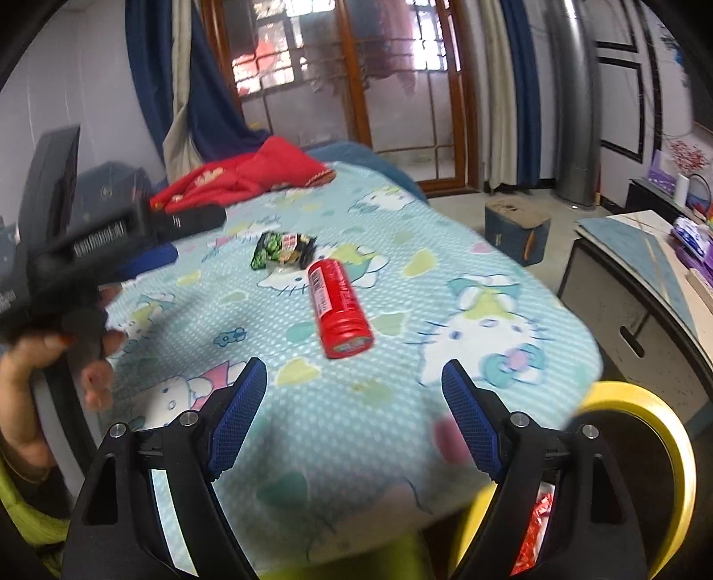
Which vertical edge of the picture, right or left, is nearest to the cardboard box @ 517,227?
Right.
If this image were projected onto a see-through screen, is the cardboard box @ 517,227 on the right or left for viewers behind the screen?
Left.
